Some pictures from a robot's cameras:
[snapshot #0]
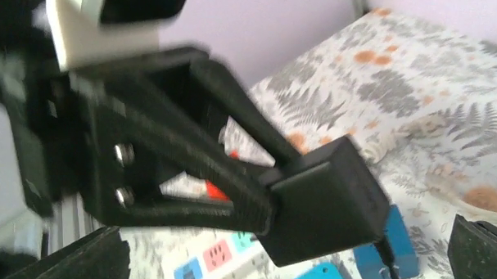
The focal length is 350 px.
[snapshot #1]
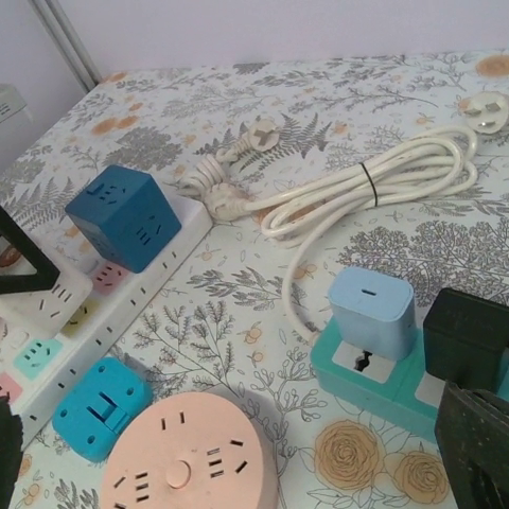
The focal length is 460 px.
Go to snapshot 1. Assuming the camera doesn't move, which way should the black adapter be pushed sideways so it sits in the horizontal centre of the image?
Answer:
left
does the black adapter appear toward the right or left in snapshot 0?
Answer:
right
